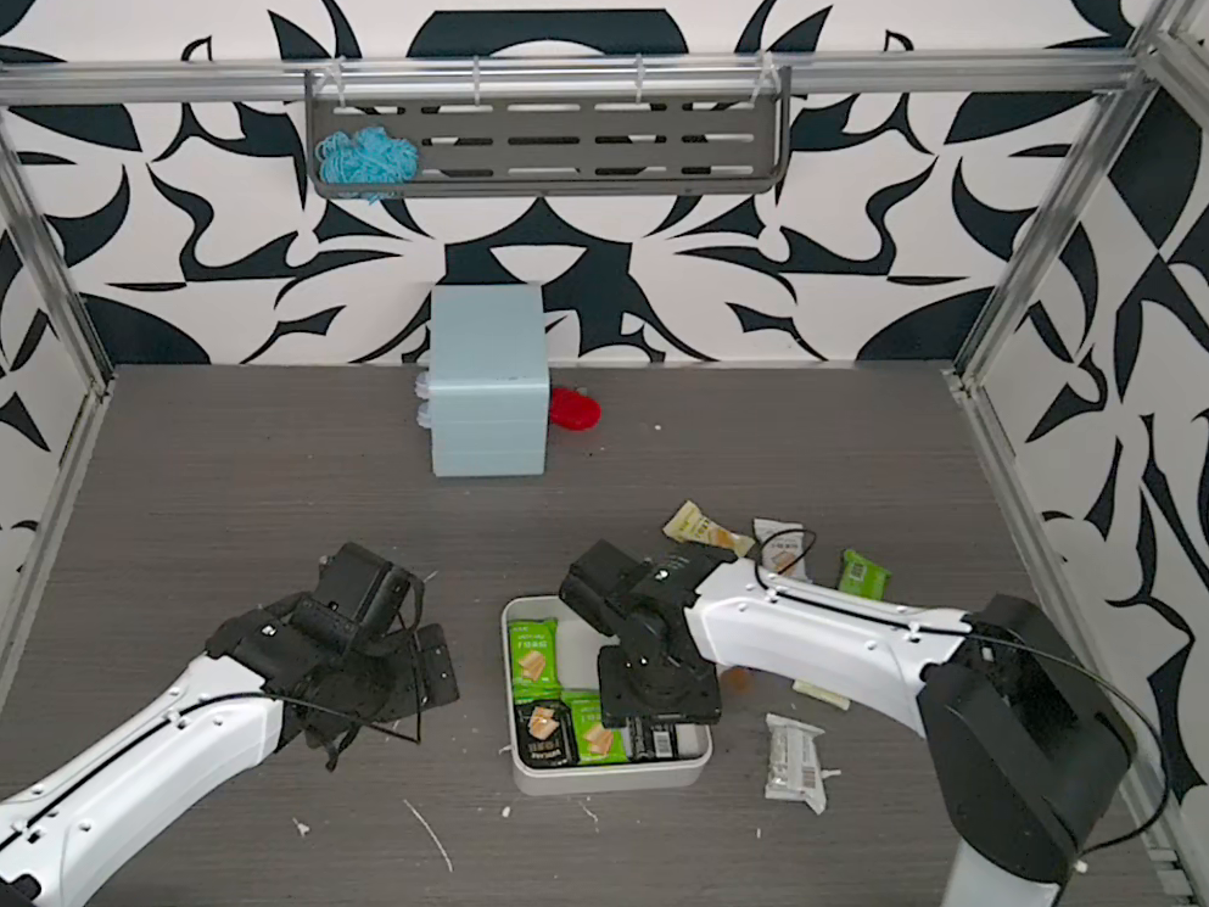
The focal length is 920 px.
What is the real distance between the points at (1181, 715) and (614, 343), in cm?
73.5
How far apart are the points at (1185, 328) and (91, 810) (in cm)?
102.4
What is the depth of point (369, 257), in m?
1.124
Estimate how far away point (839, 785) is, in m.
0.881
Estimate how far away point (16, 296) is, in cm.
108.2
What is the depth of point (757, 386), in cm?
122.1
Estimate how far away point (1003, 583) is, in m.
1.025
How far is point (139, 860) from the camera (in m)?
0.501
